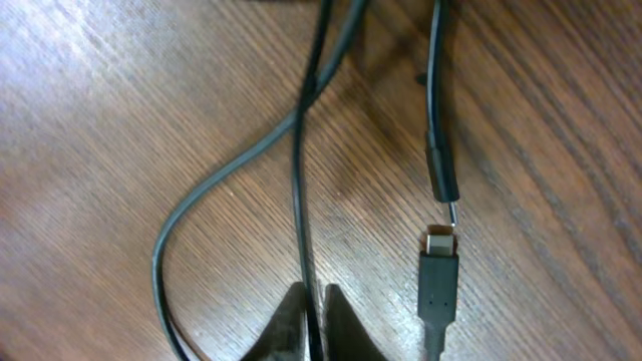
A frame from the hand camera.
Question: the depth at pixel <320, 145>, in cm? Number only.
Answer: 11

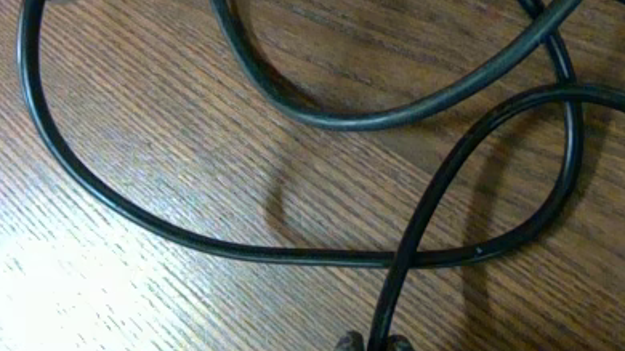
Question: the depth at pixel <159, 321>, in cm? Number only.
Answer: 14

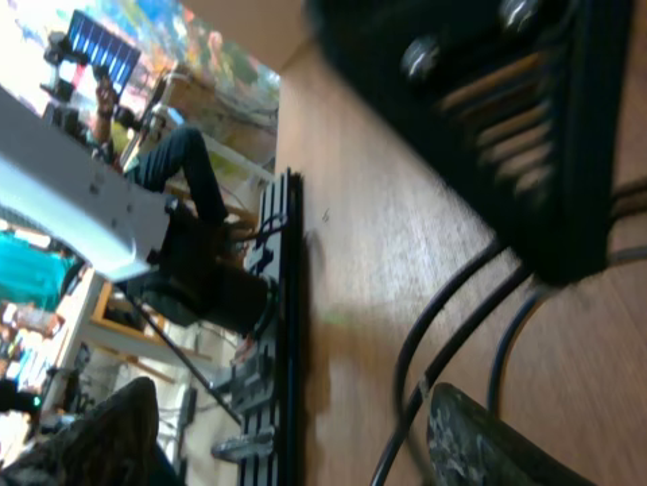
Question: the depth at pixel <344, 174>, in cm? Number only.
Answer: 49

